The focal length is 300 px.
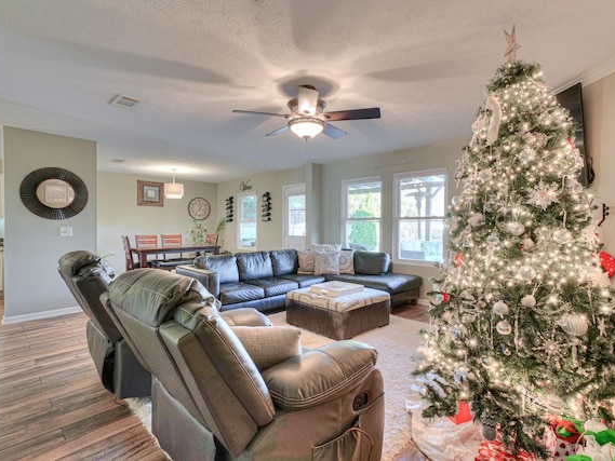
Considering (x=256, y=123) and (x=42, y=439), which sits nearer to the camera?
(x=42, y=439)

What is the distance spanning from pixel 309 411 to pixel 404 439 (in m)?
0.94

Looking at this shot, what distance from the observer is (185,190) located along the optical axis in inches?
323

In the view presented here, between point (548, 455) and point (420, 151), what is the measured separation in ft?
13.7

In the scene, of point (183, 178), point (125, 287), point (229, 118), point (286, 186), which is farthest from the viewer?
point (183, 178)

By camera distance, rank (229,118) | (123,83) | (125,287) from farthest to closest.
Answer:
(229,118) → (123,83) → (125,287)

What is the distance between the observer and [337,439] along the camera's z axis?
118 cm

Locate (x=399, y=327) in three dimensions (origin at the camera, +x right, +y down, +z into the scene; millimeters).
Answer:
(1095, 1154, 3511)

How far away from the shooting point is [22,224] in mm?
3959

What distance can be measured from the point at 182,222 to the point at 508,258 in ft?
26.4

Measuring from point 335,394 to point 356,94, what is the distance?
8.36 feet

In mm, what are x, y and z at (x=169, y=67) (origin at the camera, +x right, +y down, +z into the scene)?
(-1075, -1273, 2360)

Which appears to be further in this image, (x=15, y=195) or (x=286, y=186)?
(x=286, y=186)

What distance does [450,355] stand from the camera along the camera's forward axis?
4.88ft

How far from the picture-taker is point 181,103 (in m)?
3.04

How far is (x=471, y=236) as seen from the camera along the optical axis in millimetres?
1511

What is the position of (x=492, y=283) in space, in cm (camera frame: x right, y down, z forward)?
(89, 26, 142)

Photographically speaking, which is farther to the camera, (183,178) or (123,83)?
(183,178)

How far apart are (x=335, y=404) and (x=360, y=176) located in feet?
15.6

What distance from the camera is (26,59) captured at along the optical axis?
2.29m

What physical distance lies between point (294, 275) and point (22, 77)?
371 cm

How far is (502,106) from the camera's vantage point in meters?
1.48

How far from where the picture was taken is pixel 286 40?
200 cm
